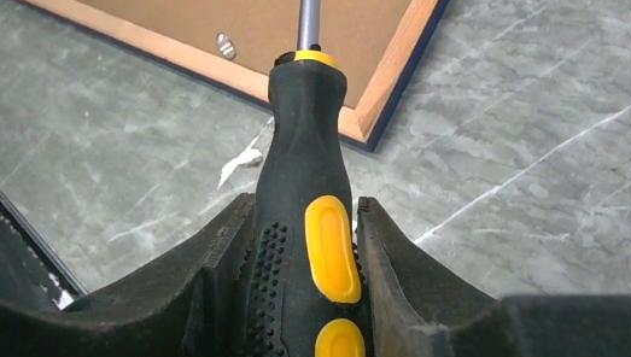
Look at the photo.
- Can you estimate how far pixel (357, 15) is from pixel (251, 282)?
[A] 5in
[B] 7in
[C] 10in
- [C] 10in
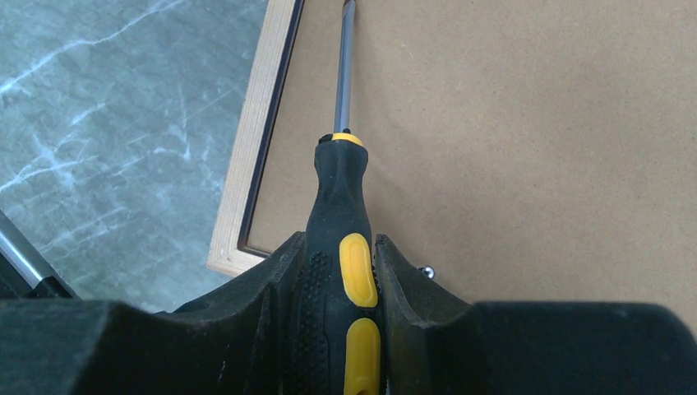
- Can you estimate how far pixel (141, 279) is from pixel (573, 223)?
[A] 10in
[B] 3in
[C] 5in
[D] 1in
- [A] 10in
